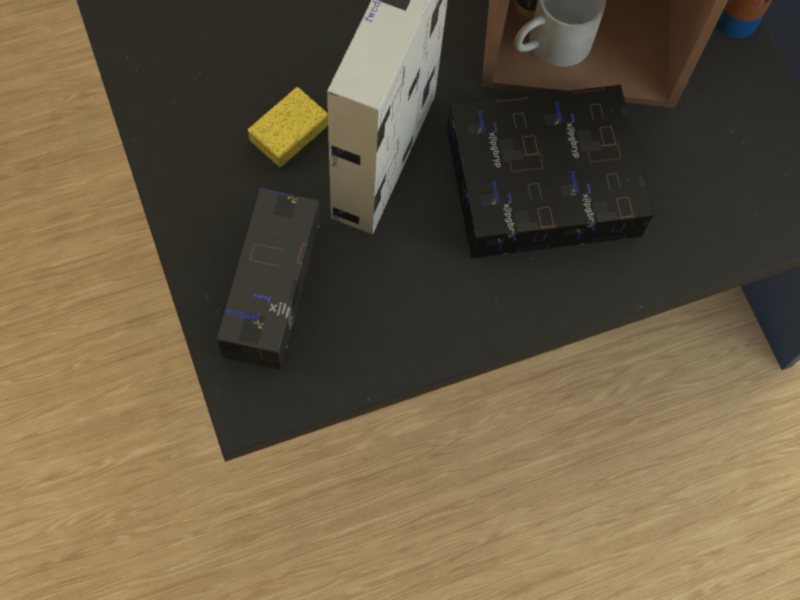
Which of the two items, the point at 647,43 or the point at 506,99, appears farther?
the point at 647,43

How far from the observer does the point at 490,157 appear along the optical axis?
1469mm

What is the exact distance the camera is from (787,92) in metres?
1.592

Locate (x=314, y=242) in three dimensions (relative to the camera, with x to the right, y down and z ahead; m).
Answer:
(-0.103, -0.069, 1.487)

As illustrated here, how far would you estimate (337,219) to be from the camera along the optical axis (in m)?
1.497

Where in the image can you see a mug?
(560, 36)

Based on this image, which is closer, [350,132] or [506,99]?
[350,132]

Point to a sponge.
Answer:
[288, 128]

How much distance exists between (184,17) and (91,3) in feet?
0.402

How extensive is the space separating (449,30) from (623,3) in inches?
9.14

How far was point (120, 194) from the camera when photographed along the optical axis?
2.196m

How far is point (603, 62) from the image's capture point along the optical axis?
5.191ft

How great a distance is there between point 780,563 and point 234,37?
47.61 inches

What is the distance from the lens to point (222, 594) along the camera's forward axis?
195.4 centimetres

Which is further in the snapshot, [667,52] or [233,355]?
[667,52]

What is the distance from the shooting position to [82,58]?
7.518 feet

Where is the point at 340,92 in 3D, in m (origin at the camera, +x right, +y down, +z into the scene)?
(-0.059, -0.206, 1.219)

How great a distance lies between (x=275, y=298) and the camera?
139.2cm

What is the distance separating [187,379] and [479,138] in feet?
2.696
